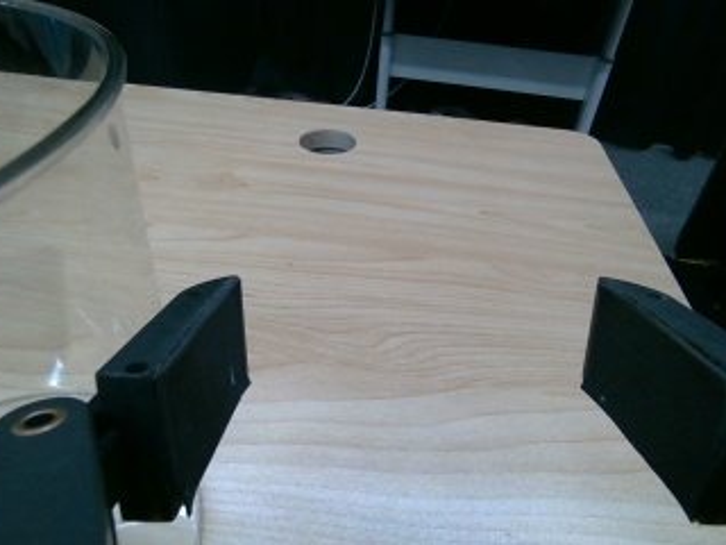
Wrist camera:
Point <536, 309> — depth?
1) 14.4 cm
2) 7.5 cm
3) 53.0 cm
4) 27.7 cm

4)

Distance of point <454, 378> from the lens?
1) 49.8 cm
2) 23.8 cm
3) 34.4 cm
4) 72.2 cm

2)

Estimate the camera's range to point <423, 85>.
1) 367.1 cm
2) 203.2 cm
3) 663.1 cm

2)

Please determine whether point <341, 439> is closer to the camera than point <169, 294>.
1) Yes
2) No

1)

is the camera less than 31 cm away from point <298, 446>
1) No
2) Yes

2)

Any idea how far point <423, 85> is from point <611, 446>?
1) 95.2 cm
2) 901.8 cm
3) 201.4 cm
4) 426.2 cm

3)

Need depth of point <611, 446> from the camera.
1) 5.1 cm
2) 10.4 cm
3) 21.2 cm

3)

